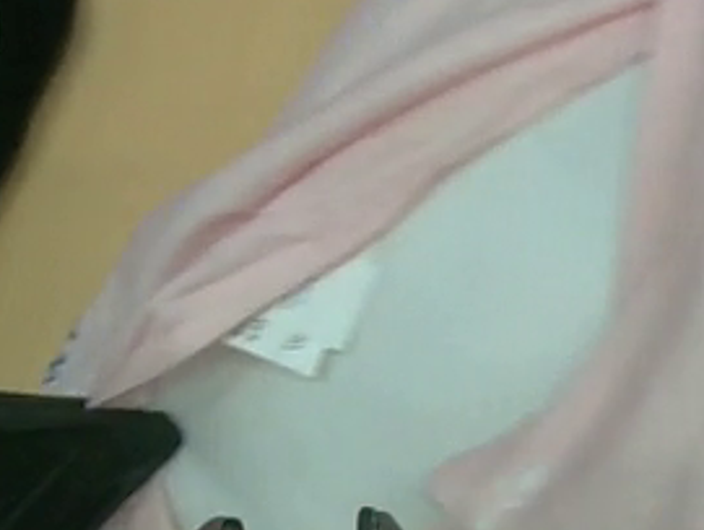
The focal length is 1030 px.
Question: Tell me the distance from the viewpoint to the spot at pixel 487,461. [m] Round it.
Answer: Approximately 0.24 m.

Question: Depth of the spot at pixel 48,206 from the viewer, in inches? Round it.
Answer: Approximately 22 in.

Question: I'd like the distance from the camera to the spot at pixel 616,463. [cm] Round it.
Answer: Approximately 22 cm.

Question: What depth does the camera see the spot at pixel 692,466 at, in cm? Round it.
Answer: Approximately 21 cm.

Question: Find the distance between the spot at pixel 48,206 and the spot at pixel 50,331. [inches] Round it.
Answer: Approximately 3 in.

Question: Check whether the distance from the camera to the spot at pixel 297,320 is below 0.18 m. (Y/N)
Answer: N.

